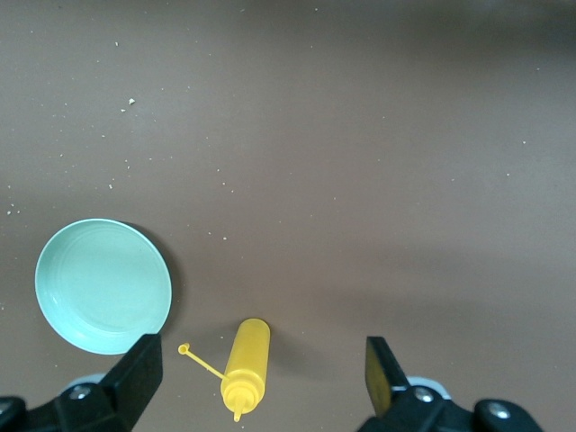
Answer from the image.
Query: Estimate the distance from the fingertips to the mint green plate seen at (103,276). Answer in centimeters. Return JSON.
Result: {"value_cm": 43.5}
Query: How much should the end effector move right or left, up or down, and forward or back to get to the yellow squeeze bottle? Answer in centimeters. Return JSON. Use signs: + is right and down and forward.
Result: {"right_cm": -3.7, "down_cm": 14.0, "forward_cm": 18.4}
